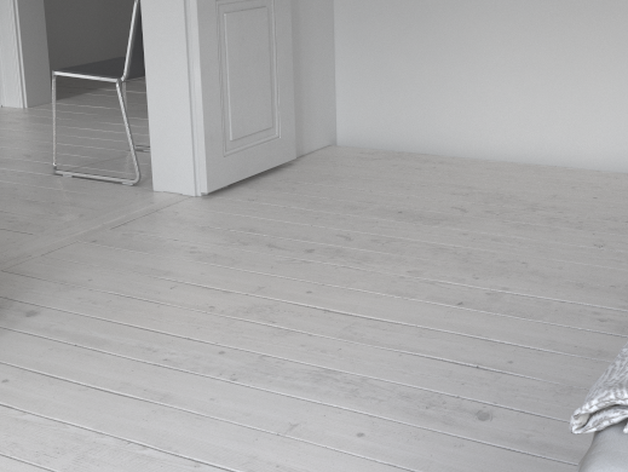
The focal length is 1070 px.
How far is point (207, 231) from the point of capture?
3.84 m

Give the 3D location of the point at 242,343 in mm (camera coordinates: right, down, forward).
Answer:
(-188, 280, 2845)

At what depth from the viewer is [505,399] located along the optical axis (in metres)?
2.48

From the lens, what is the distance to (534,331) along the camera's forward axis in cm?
286

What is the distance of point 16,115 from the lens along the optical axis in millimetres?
6192

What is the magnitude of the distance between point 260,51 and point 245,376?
212 centimetres

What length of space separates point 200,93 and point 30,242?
2.89ft

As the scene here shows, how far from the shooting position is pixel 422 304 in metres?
3.08

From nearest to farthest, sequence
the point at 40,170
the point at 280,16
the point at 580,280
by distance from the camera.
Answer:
the point at 580,280, the point at 280,16, the point at 40,170

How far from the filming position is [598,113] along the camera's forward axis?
4509mm

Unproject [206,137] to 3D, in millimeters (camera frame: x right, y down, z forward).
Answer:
(-422, -387, 4195)

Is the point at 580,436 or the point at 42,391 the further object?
the point at 42,391

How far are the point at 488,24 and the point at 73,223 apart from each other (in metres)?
1.99

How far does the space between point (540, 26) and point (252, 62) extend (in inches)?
48.9

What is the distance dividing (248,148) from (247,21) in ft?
1.73

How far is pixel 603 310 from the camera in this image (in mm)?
2982

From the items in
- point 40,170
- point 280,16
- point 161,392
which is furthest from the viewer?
point 40,170

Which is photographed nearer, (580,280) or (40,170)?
(580,280)

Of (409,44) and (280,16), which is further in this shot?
(409,44)

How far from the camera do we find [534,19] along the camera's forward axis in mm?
4542

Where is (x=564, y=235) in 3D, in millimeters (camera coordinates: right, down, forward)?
(853, -3, 3656)

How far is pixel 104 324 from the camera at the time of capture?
2997 mm

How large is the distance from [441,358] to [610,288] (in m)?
0.72
